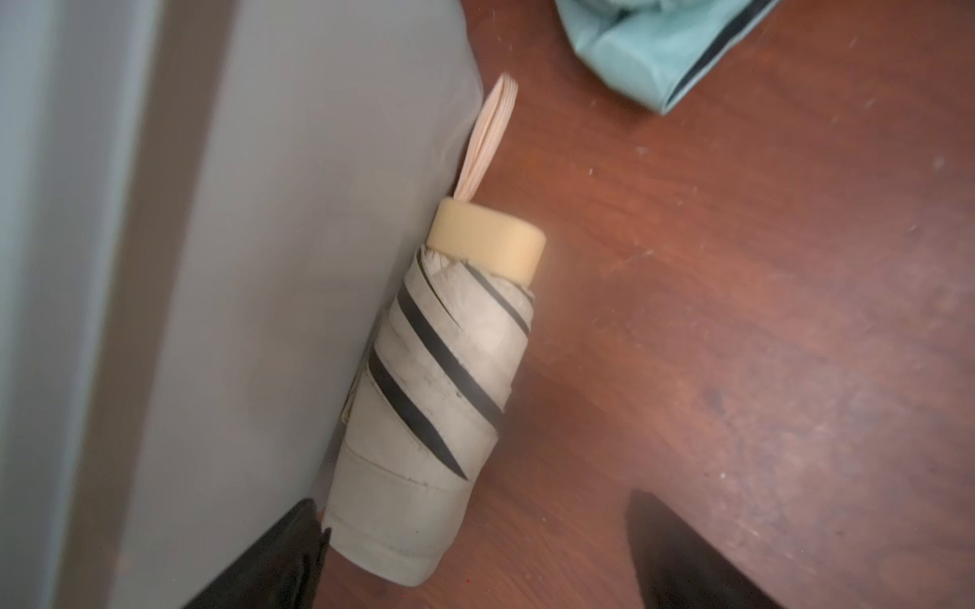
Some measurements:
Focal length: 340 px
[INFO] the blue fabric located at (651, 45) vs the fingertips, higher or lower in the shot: Higher
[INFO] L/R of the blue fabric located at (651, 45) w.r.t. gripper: Right
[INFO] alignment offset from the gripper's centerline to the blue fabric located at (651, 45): Right: 0.06 meters and up: 0.11 meters
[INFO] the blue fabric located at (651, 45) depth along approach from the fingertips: 0.09 meters
